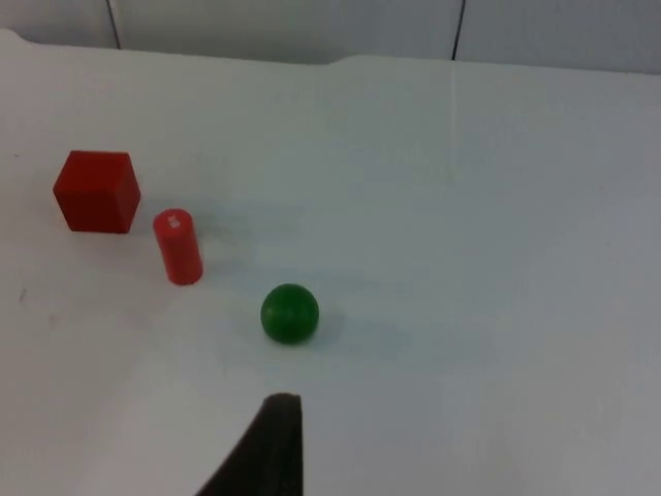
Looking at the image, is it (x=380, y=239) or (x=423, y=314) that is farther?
(x=380, y=239)

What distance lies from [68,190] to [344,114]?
0.296 m

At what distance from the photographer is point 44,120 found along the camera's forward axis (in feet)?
2.143

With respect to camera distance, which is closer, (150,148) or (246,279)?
(246,279)

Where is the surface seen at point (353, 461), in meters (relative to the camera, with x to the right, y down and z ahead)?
(0.016, 0.129, 0.417)

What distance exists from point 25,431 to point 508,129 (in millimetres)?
521

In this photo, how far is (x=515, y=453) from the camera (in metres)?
0.423

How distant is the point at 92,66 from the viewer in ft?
2.362

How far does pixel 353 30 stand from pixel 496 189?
279mm

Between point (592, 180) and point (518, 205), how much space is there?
8.5 centimetres

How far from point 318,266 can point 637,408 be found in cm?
26.0

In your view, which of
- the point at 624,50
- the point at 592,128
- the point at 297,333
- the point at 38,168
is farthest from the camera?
the point at 624,50

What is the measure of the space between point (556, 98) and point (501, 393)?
38.9 centimetres

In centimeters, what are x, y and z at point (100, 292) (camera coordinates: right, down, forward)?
(-18.2, 2.2, 50.6)

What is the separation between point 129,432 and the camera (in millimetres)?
428

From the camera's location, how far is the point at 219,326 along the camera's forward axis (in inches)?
19.18

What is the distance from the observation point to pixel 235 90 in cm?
69.7

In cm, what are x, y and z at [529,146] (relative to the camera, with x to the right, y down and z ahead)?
(20.3, -12.1, 64.2)

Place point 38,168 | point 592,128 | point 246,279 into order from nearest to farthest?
point 246,279 < point 38,168 < point 592,128

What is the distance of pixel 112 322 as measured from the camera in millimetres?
487

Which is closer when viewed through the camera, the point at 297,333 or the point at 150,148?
the point at 297,333

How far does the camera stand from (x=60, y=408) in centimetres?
43.9

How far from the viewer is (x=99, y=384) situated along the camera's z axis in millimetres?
451
